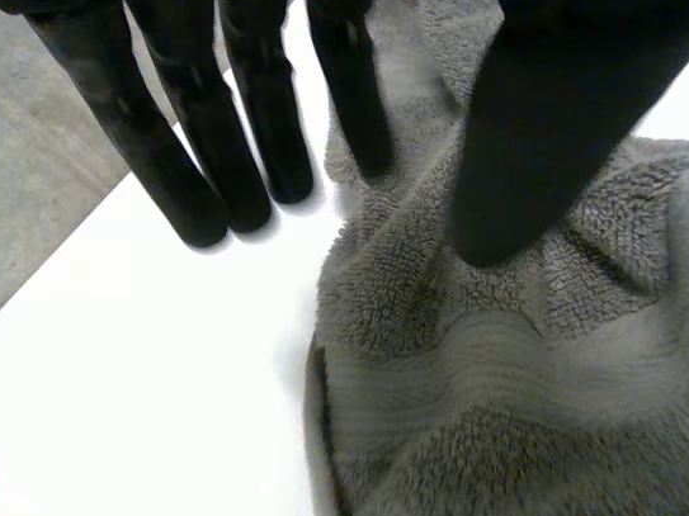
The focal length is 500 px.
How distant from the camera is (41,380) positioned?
1.384 ft

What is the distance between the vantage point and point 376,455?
14.4 cm

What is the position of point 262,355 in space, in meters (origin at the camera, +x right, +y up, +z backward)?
(-0.055, -0.065, -0.332)

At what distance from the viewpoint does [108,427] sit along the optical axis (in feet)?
1.151

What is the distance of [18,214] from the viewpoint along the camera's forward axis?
551 mm

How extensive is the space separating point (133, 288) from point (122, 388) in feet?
0.351

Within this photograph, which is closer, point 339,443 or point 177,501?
point 339,443

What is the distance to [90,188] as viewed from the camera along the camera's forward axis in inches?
23.33

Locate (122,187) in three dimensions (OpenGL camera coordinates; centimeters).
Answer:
(-26.8, 8.6, -59.5)

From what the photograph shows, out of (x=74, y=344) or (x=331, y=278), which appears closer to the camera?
(x=331, y=278)

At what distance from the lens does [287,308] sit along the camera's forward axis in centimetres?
34.8

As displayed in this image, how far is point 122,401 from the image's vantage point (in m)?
0.361

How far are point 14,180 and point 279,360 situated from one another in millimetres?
420

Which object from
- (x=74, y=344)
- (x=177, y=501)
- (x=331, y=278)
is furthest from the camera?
(x=74, y=344)

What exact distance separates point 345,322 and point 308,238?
21.1 cm

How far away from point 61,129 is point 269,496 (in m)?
0.493

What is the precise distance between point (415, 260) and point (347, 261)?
0.031 m

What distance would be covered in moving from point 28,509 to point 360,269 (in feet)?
1.043

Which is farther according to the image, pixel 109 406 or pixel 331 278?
pixel 109 406

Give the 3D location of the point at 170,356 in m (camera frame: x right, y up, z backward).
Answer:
(-0.130, -0.074, -0.369)

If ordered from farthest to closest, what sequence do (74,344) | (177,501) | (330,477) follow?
(74,344) → (177,501) → (330,477)

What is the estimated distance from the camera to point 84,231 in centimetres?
57.1

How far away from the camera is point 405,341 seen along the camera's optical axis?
16.6 cm
